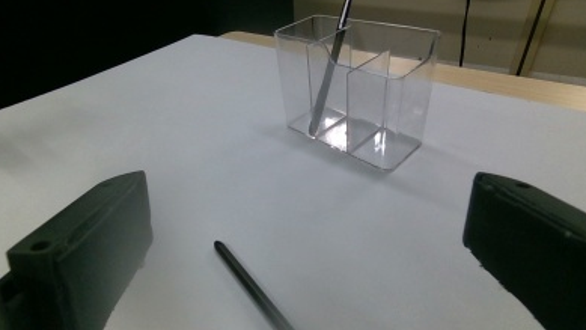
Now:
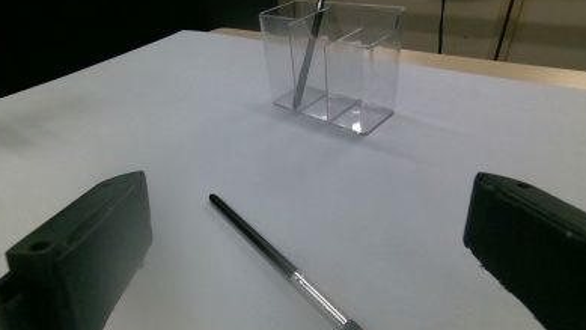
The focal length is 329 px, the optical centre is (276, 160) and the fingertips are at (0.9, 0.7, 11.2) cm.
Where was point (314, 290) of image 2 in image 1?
out of view
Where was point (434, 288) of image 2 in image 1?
out of view
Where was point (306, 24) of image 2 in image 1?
[326, 46]
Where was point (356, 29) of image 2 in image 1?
[383, 52]
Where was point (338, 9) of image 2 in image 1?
[362, 27]
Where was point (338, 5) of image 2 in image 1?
[362, 22]
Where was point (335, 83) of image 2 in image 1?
[357, 108]
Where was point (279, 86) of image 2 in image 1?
[294, 108]
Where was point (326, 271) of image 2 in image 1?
out of view
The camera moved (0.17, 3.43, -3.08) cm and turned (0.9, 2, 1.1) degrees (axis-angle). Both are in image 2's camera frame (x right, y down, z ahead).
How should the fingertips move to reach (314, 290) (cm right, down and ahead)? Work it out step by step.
In image 1: out of view, so can't triangulate
Estimated depth ≈ 18.9 cm
Right of the camera = (x - centre x) × depth / focal length = (314 - 276) × 18.9 / 329 = 2.2 cm
Down from the camera = (y - centre y) × depth / focal length = (290 - 160) × 18.9 / 329 = 7.5 cm
From the fingertips = (right, down, depth) - fingertips = (2.2, 7.5, 18.9) - (0.9, 0.7, 11.2) = (1.3, 6.8, 7.7) cm
Between the fingers? no
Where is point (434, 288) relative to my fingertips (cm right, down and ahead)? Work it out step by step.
In image 1: out of view, so can't triangulate
Estimated depth ≈ 18.0 cm
Right of the camera = (x - centre x) × depth / focal length = (434 - 276) × 18.0 / 329 = 8.6 cm
Down from the camera = (y - centre y) × depth / focal length = (288 - 160) × 18.0 / 329 = 7.0 cm
From the fingertips = (right, down, depth) - fingertips = (8.6, 7.0, 18.0) - (0.9, 0.7, 11.2) = (7.7, 6.3, 6.8) cm
Between the fingers? no
